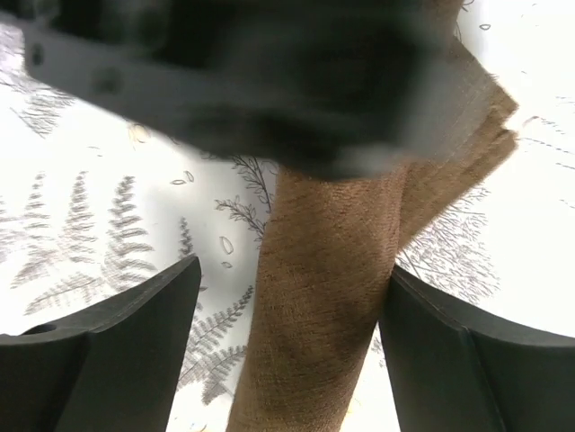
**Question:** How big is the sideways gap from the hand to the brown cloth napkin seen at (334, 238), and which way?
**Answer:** right by 0.7 inches

